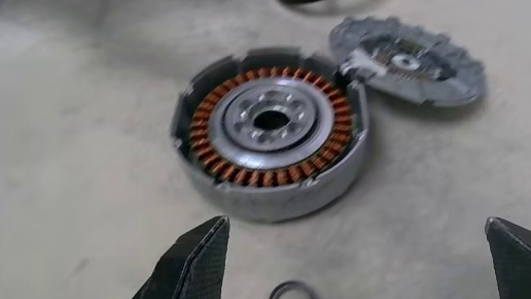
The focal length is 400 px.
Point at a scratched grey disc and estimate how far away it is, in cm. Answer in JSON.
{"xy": [413, 63], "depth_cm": 22.9}
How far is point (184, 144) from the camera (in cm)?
18.6
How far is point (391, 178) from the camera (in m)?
0.196
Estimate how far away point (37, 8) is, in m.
0.292
